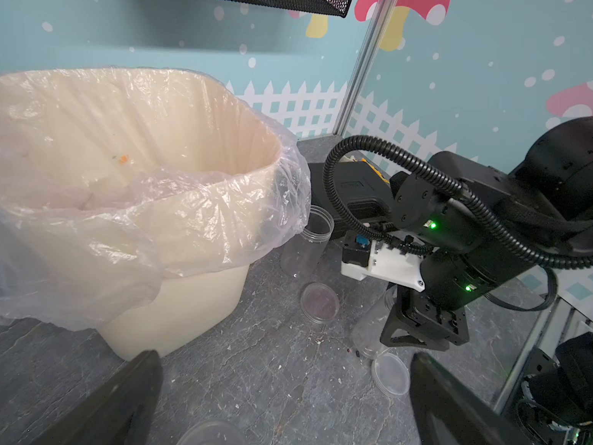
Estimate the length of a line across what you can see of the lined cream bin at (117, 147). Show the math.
Actual span ≈ 20.2 cm
Edges: (25, 244), (262, 120)
Span in the image = √((262 - 25)² + (244 - 120)²) = 267 px
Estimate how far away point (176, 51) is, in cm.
51.6
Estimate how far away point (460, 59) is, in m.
0.627
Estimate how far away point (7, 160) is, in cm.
16.1
